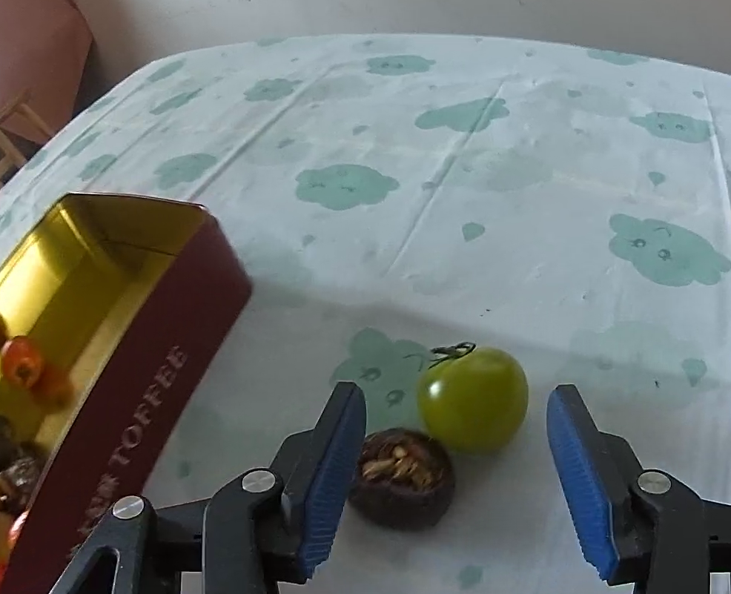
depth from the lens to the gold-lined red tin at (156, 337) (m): 0.172
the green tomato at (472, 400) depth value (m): 0.134
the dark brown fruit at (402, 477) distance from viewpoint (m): 0.132
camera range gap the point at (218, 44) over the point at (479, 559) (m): 1.089
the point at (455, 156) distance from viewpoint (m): 0.262
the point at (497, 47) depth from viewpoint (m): 0.363
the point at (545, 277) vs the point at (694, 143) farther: point at (694, 143)
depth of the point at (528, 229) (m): 0.210
